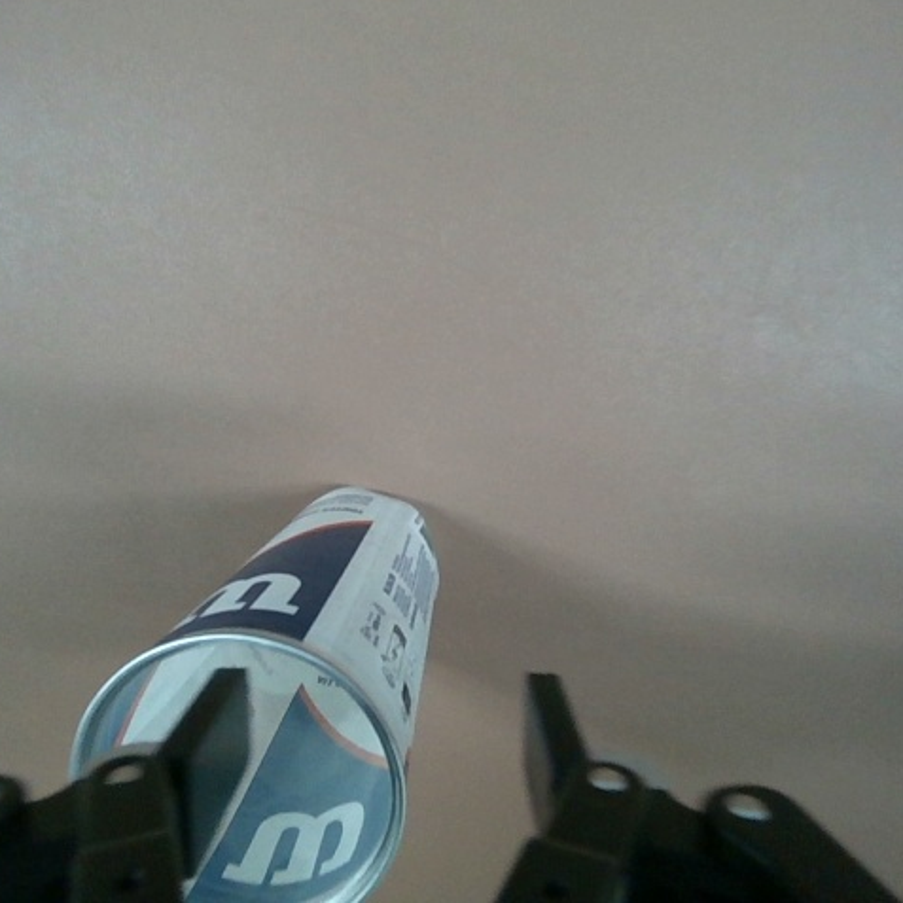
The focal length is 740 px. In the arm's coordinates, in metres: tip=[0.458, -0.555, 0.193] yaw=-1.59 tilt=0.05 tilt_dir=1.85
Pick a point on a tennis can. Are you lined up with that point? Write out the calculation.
Tennis can: pixel (330, 601)
Spot straight below the gripper: (385, 734)
Offset right in the image ≈ -0.016 m
Offset up in the image ≈ 0.024 m
Image right, in the arm's axes = (cos(yaw), sin(yaw)) = (cos(-1.59), sin(-1.59)) = (-0.019, -1.000)
Image up, in the arm's axes = (-sin(yaw), cos(yaw)) = (1.000, -0.019)
Move = offset right × image right + offset up × image up = -0.016 × (-0.019, -1.000) + 0.024 × (1.000, -0.019) = (0.024, 0.016) m
Goal = tip + move = (0.458, -0.555) + (0.024, 0.016) = (0.482, -0.539) m
Distance to move = √(0.024² + 0.016²) = 0.029 m
Lined up (within 0.02 m)? 0.029 ≥ 0.02, so no
